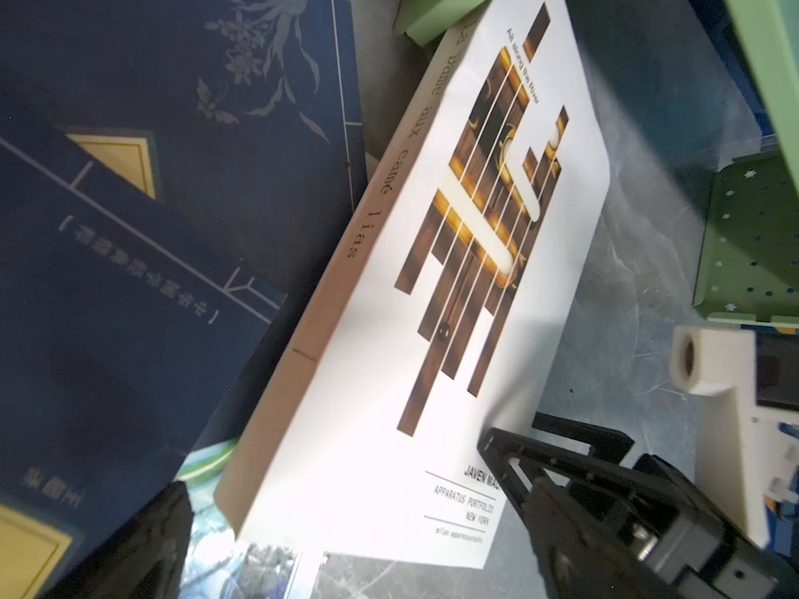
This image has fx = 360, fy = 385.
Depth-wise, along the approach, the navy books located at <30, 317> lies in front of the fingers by 2.6 cm.
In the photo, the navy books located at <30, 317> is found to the left of the gripper.
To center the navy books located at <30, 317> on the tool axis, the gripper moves 9.1 cm left and 3.9 cm up.
